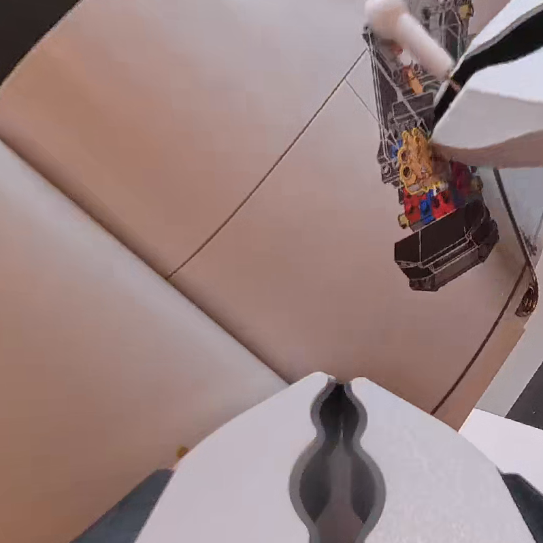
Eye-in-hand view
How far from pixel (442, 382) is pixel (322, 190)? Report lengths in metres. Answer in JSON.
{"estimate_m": 0.063}
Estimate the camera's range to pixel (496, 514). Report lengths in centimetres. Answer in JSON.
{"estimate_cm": 7.5}
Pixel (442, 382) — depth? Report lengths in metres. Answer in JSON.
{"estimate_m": 0.153}
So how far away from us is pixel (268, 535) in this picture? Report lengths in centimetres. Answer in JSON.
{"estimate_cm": 7.5}
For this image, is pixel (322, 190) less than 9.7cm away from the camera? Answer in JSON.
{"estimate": false}
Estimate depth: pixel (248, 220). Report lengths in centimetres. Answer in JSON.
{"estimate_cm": 13.4}
